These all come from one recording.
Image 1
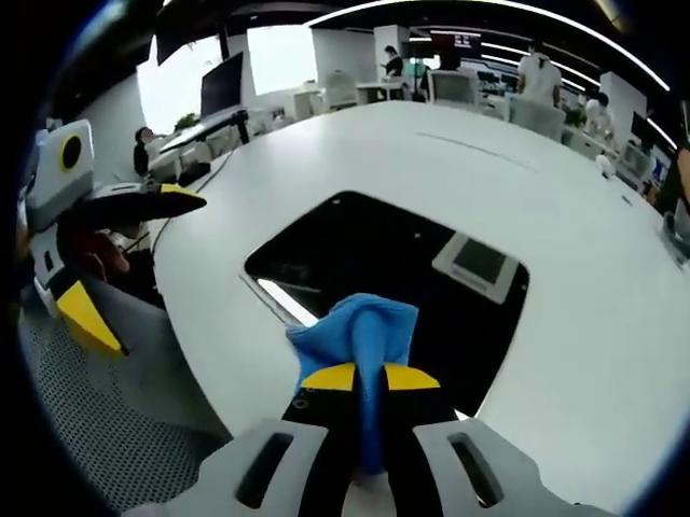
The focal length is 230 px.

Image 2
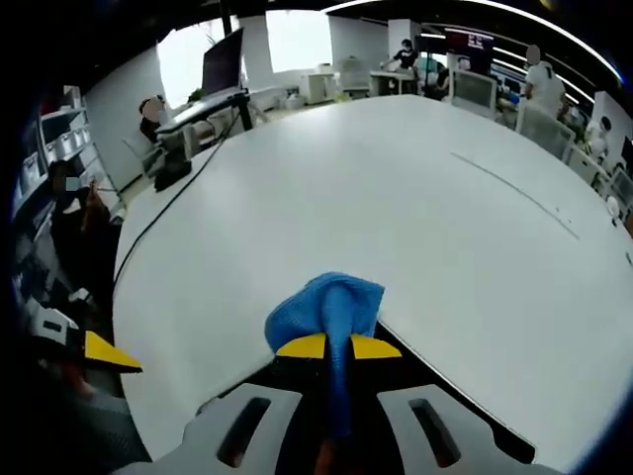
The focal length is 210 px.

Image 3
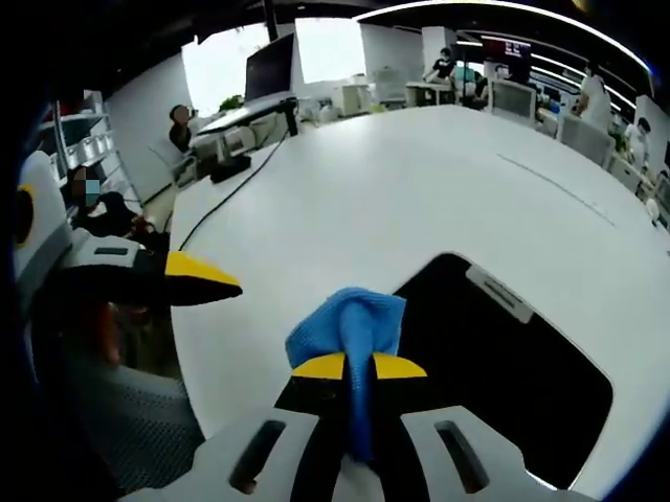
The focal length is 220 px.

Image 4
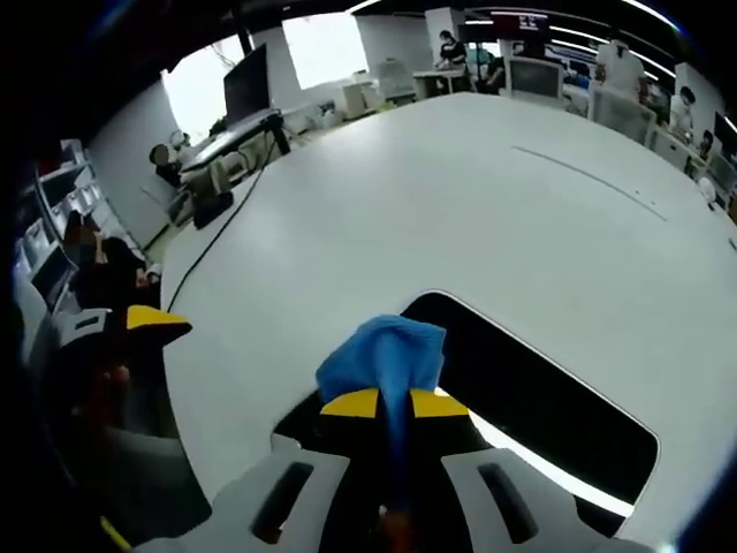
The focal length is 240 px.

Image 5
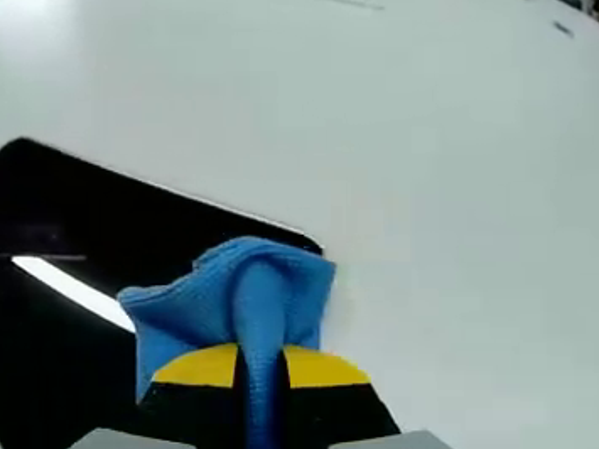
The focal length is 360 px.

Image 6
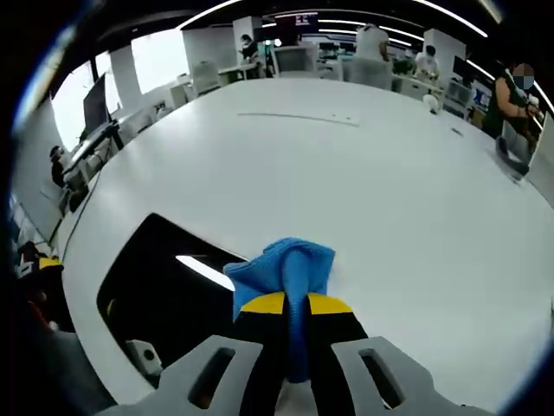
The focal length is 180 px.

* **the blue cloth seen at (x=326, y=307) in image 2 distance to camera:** 0.118 m.
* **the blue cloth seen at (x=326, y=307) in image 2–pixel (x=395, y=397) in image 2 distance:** 0.072 m.
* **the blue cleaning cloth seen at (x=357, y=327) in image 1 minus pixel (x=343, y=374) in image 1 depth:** 0.026 m.
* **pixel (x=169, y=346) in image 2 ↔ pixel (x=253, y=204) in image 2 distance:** 0.187 m.
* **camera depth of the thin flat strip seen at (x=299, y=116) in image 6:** 0.363 m.
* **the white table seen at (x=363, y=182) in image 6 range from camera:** 0.212 m.
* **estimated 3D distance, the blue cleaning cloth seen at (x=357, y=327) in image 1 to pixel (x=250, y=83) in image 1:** 5.273 m.
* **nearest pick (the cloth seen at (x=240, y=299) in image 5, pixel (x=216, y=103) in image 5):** The cloth seen at (x=240, y=299) in image 5.
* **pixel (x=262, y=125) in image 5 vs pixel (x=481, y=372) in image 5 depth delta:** 0.075 m.
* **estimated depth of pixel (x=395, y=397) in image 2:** 0.051 m.
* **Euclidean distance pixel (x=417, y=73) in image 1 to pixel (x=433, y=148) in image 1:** 3.885 m.
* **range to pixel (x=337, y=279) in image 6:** 0.139 m.
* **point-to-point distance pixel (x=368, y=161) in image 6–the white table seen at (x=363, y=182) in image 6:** 0.052 m.
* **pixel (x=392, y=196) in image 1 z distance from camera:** 0.265 m.
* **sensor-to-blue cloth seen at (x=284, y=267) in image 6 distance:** 0.117 m.
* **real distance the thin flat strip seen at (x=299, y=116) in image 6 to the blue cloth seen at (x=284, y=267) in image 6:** 0.350 m.
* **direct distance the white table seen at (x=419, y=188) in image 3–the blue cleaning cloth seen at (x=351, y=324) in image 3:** 0.208 m.
